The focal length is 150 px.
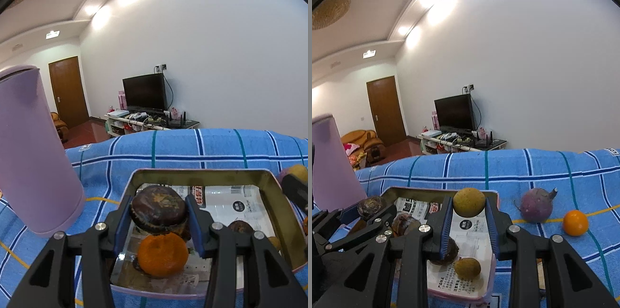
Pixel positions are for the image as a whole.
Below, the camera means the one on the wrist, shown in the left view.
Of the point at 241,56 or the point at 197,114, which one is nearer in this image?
the point at 241,56

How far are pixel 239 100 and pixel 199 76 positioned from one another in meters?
0.465

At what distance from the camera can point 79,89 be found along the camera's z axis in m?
3.418

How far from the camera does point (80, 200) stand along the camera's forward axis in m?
0.201

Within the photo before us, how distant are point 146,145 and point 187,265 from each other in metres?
0.193

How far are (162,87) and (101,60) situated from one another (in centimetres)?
185.6

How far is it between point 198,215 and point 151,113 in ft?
5.616

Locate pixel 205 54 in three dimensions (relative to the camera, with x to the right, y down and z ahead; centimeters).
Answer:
(47.4, -94.7, 107.3)

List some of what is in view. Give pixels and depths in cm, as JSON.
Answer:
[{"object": "dark brown fruit", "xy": [158, 207], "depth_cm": 9.4}, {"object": "tin", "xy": [279, 189], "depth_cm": 12.9}, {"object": "orange", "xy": [163, 254], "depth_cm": 10.1}]

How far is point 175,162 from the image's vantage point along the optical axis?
22.8cm

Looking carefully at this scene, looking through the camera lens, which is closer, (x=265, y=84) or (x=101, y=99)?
(x=265, y=84)

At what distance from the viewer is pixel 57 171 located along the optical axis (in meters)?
0.165

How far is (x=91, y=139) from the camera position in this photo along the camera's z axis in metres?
2.602

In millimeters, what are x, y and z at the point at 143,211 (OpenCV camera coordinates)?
(-8, 39, 93)

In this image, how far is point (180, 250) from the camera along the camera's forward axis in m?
0.106

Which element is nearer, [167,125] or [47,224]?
[47,224]

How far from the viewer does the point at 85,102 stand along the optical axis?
3.700 m

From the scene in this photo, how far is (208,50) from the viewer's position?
1.028m
